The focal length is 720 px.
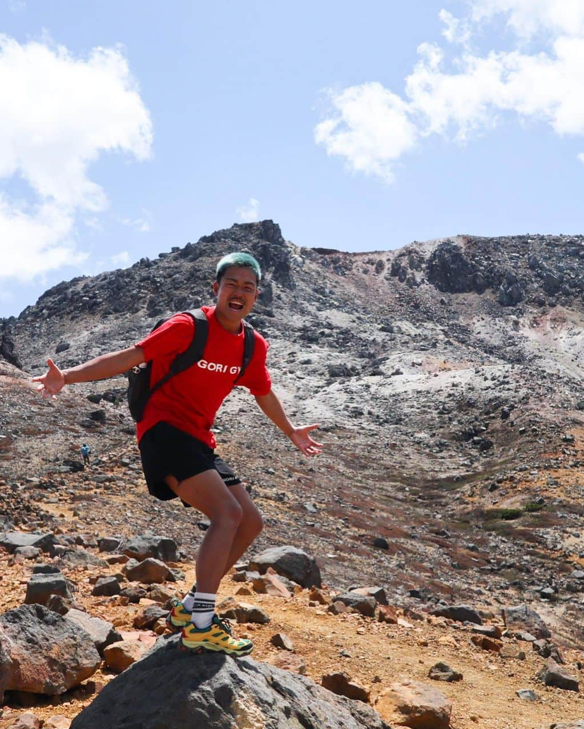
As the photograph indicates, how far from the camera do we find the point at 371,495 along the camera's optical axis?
1284 inches

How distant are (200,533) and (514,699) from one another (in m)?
11.4

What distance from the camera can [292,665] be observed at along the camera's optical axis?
6.07 metres

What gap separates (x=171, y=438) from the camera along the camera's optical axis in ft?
14.9

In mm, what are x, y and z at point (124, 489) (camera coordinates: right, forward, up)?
(-4742, 20588, -3538)

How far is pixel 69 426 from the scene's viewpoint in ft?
119

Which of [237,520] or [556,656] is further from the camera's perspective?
[556,656]

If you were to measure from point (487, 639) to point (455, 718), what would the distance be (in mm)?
3299

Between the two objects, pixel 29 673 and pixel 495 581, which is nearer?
pixel 29 673

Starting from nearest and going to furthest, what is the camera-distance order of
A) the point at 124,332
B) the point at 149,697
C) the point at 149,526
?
the point at 149,697 → the point at 149,526 → the point at 124,332

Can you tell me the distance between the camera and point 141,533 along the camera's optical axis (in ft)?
51.8

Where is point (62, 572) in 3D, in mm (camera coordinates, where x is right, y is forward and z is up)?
(-2919, 9251, -2655)

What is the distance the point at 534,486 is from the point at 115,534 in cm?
2237

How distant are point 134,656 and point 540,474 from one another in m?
30.5

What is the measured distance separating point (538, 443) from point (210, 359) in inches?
1443

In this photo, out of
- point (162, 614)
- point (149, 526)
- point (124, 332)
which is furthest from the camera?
point (124, 332)

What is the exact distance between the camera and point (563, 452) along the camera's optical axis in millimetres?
36221

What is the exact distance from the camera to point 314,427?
19.6 ft

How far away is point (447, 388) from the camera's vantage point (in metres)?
53.0

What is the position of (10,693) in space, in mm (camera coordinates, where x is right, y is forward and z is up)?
(-1957, 5068, -2293)

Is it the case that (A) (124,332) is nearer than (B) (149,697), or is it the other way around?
(B) (149,697)

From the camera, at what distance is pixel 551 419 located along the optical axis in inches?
1655

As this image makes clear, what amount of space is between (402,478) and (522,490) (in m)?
7.37
